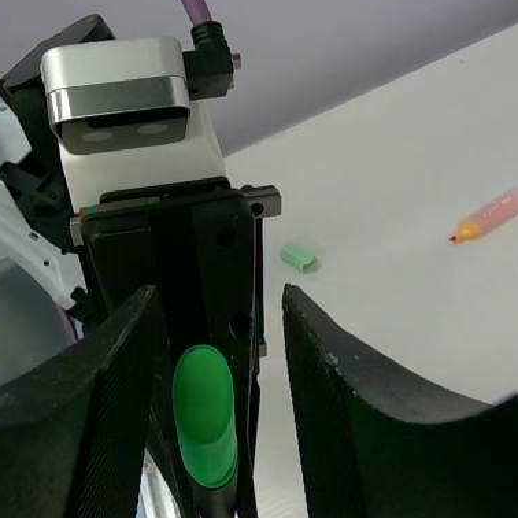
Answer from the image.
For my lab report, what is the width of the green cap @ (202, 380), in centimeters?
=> Maybe 1.6 cm.
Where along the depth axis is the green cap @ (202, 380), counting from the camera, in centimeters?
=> About 14.5 cm.
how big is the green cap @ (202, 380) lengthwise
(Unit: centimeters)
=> I'd guess 3.9 cm.
